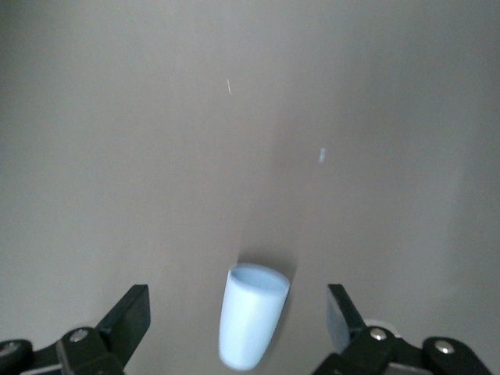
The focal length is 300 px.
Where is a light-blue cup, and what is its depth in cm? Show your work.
Location: (251, 314)
Edges: (221, 311), (276, 324)
Size in pixels = sqrt((276 - 221)^2 + (324 - 311)^2) = 57 px
Real size ≈ 7.2 cm
Distance = focal length * real size / size in pixels = 300 * 7.2 / 57 = 37.9 cm
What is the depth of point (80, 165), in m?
0.410
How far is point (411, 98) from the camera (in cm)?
43.5
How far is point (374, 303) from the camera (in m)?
0.428
